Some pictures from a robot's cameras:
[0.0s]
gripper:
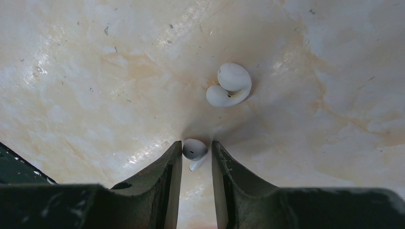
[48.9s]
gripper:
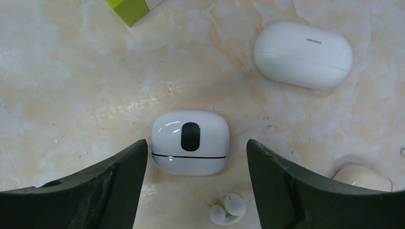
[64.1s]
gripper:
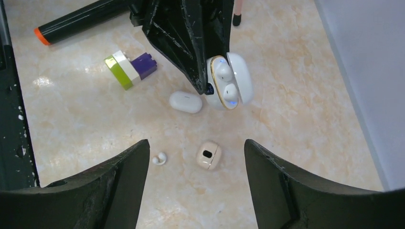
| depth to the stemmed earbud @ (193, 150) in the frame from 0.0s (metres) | 0.149 |
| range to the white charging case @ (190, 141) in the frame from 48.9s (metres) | 0.134 |
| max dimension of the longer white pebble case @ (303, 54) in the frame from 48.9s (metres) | 0.066 |
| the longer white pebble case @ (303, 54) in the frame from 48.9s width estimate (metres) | 0.039 |
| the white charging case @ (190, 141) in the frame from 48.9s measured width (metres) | 0.051 |
